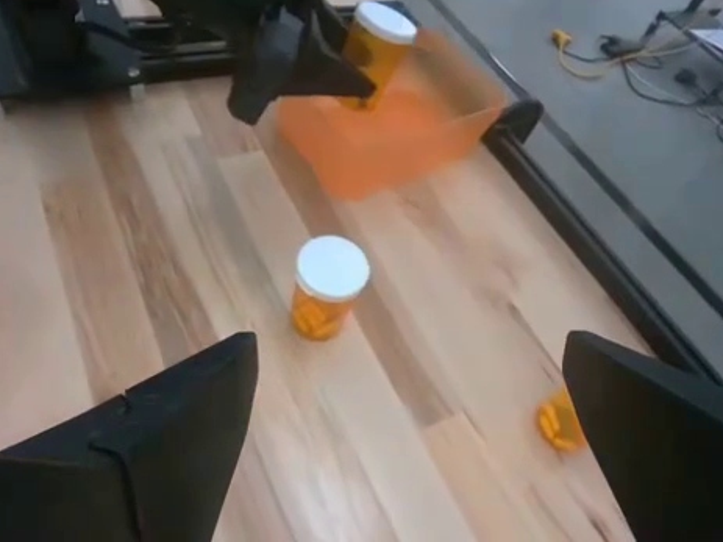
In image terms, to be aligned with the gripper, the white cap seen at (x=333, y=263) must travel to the right.
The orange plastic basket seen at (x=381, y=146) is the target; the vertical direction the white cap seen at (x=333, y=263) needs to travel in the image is up.
